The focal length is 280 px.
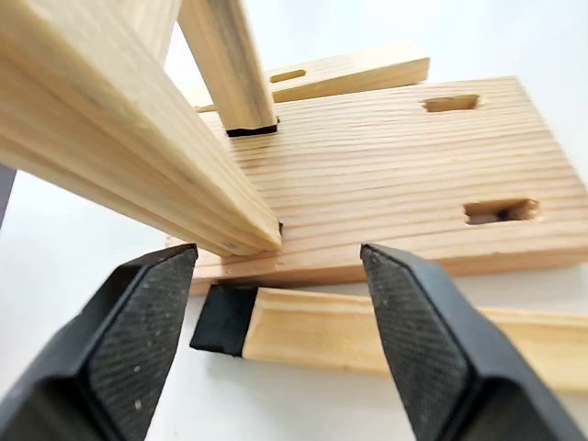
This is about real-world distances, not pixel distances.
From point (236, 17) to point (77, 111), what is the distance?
4.25 inches

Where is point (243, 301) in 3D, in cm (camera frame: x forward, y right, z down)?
(14.0, -2.3, 3.3)

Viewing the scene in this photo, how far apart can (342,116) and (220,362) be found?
0.542 ft

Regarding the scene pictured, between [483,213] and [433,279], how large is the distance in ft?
0.36

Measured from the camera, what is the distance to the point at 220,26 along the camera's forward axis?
13.1 centimetres

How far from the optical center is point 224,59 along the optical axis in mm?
143

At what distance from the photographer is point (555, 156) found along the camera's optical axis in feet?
0.50

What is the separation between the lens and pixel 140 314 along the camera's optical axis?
0.07m

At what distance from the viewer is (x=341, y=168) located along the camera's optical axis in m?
0.16

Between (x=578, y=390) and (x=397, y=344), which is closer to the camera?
(x=397, y=344)

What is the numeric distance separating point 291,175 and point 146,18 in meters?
0.10

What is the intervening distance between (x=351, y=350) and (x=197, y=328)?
0.07m

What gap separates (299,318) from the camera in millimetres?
133

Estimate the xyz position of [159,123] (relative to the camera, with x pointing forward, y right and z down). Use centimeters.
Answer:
(6.3, -2.9, -2.5)

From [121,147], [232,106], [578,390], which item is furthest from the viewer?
[232,106]

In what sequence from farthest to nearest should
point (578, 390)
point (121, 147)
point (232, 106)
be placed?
1. point (232, 106)
2. point (578, 390)
3. point (121, 147)

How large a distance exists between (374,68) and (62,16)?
0.20 meters

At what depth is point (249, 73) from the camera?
0.15m

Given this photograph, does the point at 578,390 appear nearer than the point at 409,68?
Yes

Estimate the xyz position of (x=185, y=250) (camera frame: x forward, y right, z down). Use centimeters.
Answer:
(9.2, -3.4, 0.5)

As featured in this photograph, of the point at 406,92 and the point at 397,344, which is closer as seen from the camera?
the point at 397,344

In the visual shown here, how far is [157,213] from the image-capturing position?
91 mm

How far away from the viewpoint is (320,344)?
12.7 cm
